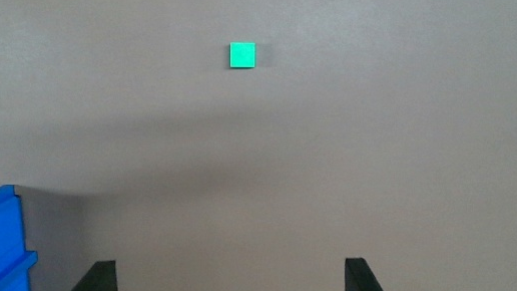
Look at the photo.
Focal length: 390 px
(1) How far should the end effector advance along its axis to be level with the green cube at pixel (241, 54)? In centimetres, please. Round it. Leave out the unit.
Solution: 42
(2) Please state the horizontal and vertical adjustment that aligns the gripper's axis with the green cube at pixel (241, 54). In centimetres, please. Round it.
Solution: left by 1, up by 11
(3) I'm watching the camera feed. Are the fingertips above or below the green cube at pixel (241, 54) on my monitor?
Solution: below
